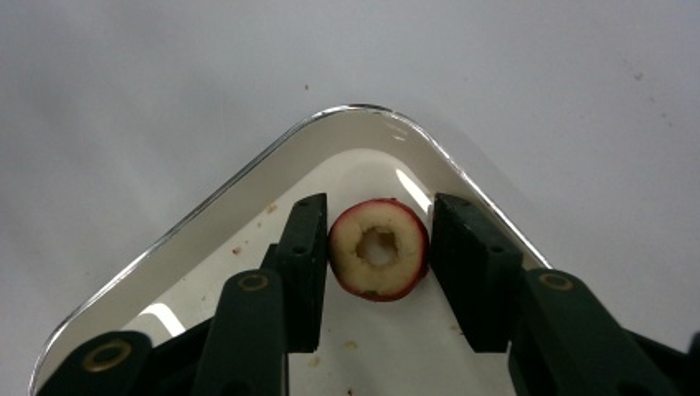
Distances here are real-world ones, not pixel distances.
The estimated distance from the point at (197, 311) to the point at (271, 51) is 9.8 cm.
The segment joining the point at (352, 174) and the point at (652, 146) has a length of 9.5 cm.
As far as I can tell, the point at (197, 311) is 12.2 cm from the camera.
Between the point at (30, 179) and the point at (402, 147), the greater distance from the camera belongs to the point at (30, 179).
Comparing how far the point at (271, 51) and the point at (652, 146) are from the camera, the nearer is the point at (652, 146).
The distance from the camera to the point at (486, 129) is 12.0 cm.
